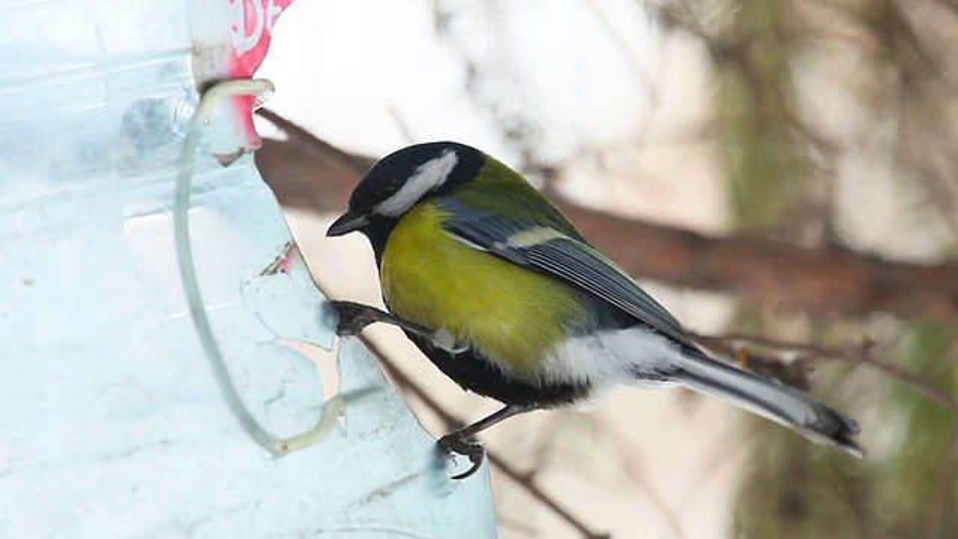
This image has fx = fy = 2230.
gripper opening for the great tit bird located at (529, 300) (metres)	0.063
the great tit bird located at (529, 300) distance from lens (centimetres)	55.1
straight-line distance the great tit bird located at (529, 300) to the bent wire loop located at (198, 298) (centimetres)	14.3
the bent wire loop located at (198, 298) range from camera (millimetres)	425
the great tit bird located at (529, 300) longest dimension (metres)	0.141
